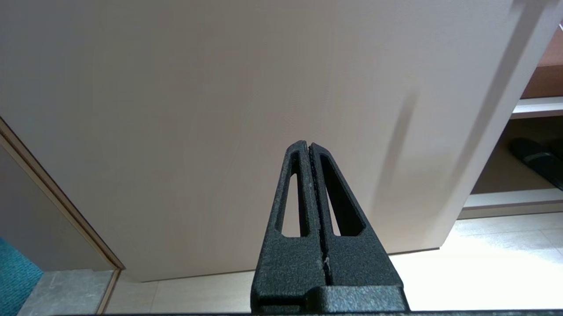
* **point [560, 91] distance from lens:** 0.710 metres
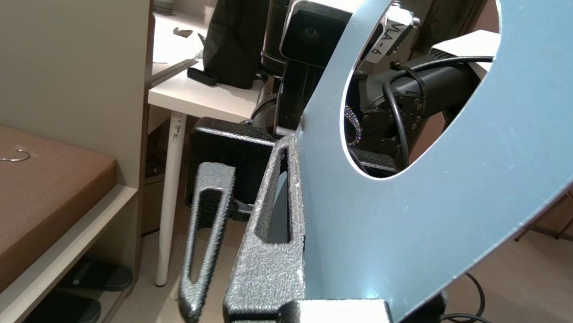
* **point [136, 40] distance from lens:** 0.684 metres
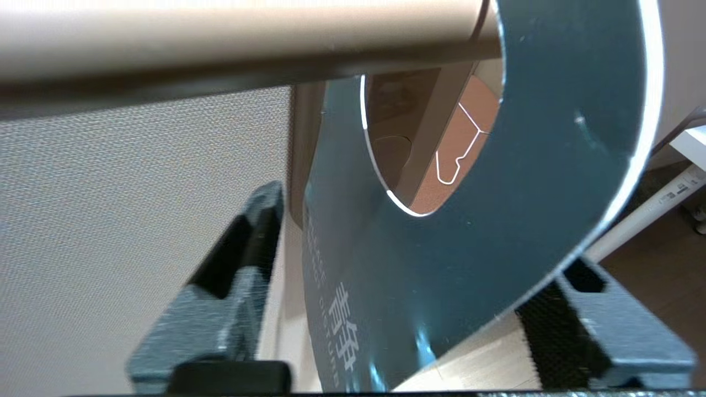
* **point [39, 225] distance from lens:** 0.150 metres
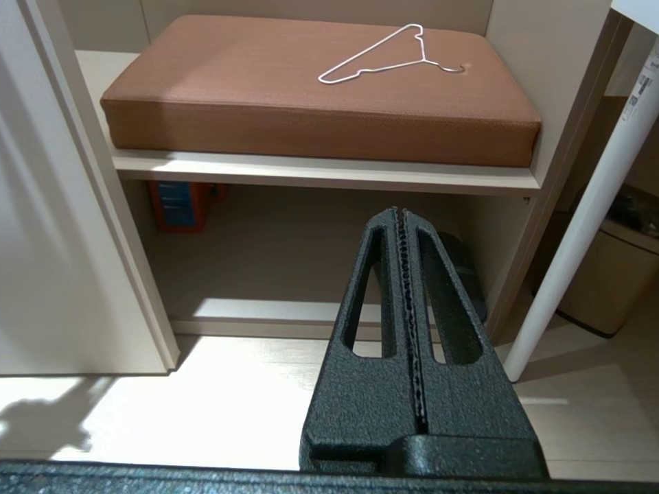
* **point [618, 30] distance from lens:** 0.517 metres
